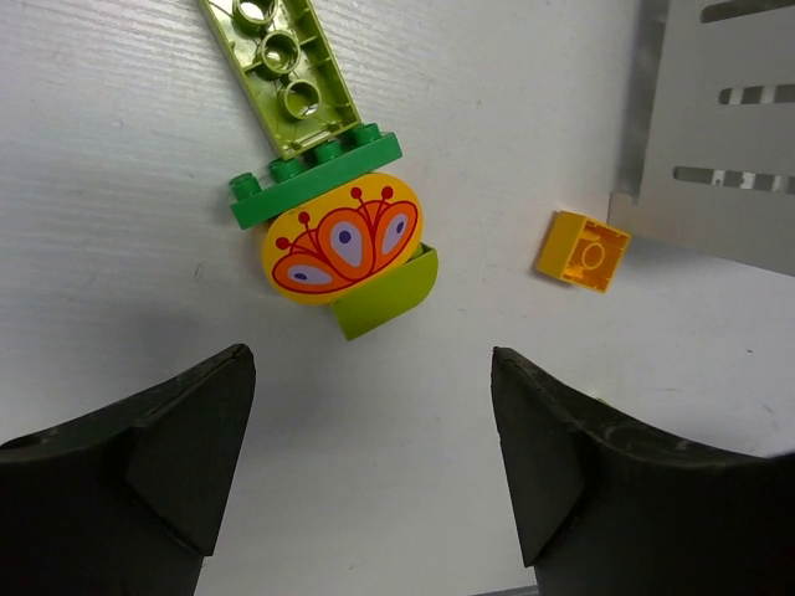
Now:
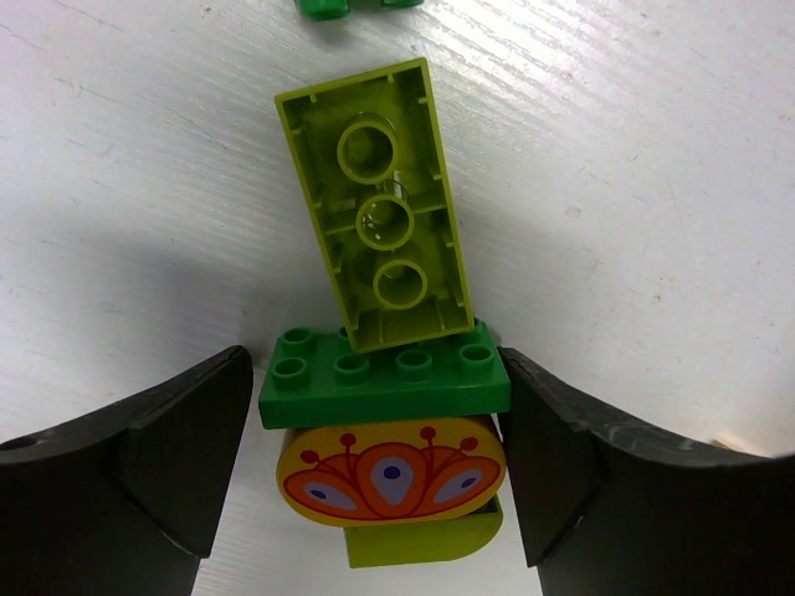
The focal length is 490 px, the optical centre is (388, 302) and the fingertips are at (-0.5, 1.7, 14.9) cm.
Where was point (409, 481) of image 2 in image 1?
[359, 240]
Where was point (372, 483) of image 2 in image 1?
[334, 252]
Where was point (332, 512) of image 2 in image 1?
[316, 289]
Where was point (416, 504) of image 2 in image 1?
[372, 261]
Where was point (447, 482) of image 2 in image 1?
[386, 232]
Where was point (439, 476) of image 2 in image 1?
[378, 228]
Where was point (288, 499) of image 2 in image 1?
[281, 289]
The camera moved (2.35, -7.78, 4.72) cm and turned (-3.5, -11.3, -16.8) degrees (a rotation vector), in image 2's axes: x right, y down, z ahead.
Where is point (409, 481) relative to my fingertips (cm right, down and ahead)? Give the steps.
In image 1: (359, 240)
Lens distortion: small
Without the rotation = (359, 240) rotated by (3.5, 11.3, 16.8) degrees = (479, 217)
Disparity in y = 217 - 481 = -264 px
Pixels from centre = 217 - 302 = -85 px
Depth = (focal length * move down - pixels from centre * move ahead) / disparity = (490 * (-7.78) - (-85) * 4.72) / (-264) = (-3812.2 - (-401.2)) / (-264) = -3411 / (-264) = 12.9 cm
Right of the camera = (x - centre x) * depth / focal length = (409 - 388) * 12.9 / 490 = 0.6 cm
Down from the camera = (y - centre y) * depth / focal length = (481 - 302) * 12.9 / 490 = 4.7 cm
From the fingertips = (right, down, depth) - fingertips = (0.6, 4.7, 12.9) - (-0.5, 1.7, 14.9) = (1.1, 3.0, -2.0) cm
Is that point where the fingertips would close? maybe
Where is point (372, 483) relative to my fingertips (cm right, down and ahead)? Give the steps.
In image 1: (334, 252)
Lens distortion: small
Without the rotation = (334, 252) rotated by (3.5, 11.3, 16.8) degrees = (451, 222)
Disparity in y = 222 - 483 = -261 px
Pixels from centre = 222 - 302 = -80 px
Depth = (focal length * move down - pixels from centre * move ahead) / disparity = (490 * (-7.78) - (-80) * 4.72) / (-261) = (-3812.2 - (-377.6)) / (-261) = -3434.6 / (-261) = 13.2 cm
Right of the camera = (x - centre x) * depth / focal length = (372 - 388) * 13.2 / 490 = -0.4 cm
Down from the camera = (y - centre y) * depth / focal length = (483 - 302) * 13.2 / 490 = 4.9 cm
From the fingertips = (right, down, depth) - fingertips = (-0.4, 4.9, 13.2) - (-0.5, 1.7, 14.9) = (0.1, 3.2, -1.7) cm
Is that point where the fingertips would close? maybe
